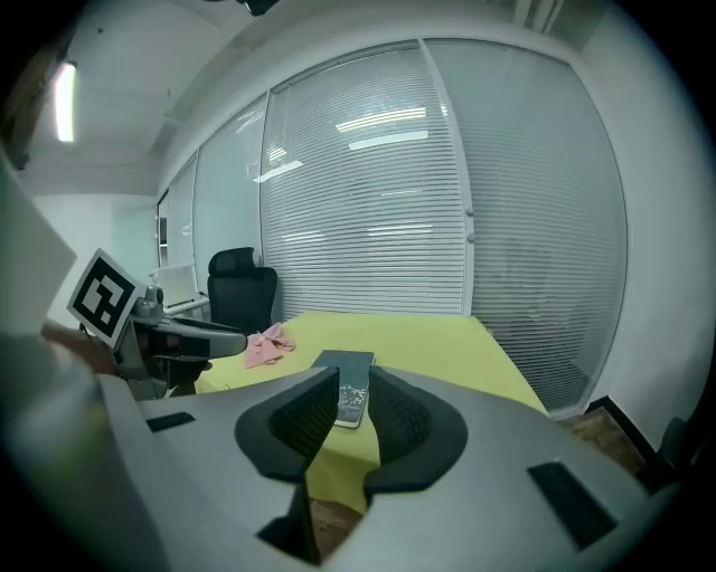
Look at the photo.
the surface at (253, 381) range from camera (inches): 12
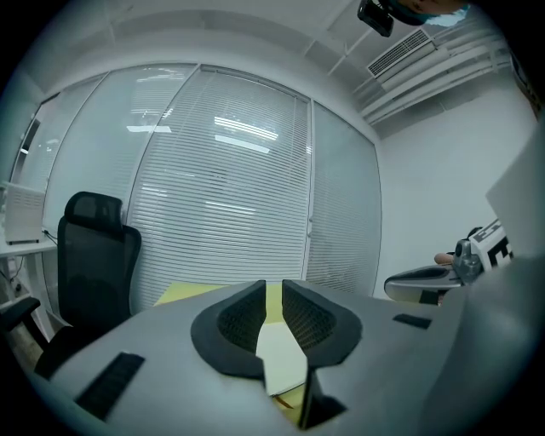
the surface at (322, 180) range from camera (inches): 37
